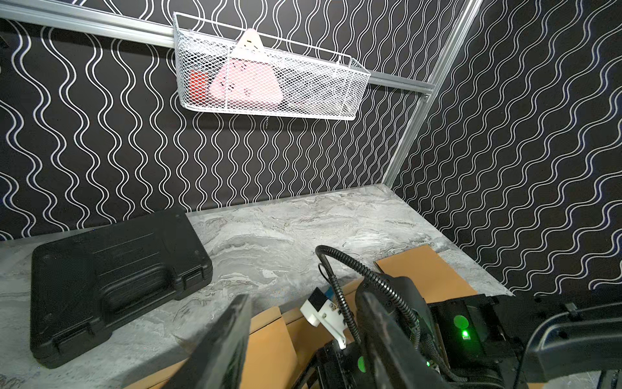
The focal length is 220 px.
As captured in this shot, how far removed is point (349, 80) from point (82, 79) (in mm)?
507

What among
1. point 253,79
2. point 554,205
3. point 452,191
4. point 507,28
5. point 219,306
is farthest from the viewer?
point 452,191

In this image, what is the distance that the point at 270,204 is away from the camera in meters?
0.692

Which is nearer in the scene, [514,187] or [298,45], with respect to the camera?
[298,45]

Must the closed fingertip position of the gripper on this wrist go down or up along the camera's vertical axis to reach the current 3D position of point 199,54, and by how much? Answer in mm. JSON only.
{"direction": "up", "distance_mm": 240}

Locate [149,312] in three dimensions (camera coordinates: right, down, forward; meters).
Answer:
(-0.276, 0.211, 0.382)

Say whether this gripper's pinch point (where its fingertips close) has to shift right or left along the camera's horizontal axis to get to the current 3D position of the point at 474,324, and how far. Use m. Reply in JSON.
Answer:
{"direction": "right", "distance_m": 0.170}

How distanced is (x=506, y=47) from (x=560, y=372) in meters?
0.788

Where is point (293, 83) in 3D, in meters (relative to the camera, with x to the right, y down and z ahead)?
(-0.024, -0.183, 0.424)

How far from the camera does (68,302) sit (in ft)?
1.021

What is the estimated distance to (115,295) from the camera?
334 mm

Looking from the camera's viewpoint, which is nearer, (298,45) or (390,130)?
(298,45)

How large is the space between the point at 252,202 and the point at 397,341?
66.8 centimetres

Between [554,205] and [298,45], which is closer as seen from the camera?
[298,45]

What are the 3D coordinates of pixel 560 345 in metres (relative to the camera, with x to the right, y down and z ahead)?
(0.231, 0.137, 0.198)

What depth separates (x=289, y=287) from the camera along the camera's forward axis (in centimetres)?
48.3

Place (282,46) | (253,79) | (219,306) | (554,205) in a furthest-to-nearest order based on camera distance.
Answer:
(554,205), (282,46), (219,306), (253,79)

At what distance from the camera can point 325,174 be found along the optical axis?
81.4 cm

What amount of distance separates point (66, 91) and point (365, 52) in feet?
2.230

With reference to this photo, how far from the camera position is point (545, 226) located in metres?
0.600

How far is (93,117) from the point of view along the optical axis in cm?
41.6

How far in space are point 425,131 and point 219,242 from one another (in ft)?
2.781

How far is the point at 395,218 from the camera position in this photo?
801 millimetres

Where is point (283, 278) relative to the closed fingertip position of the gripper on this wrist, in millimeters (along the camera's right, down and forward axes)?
(-53, 152, 402)

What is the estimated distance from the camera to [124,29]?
35.1 centimetres

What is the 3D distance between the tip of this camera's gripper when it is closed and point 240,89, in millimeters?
363

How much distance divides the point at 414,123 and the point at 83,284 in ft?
3.415
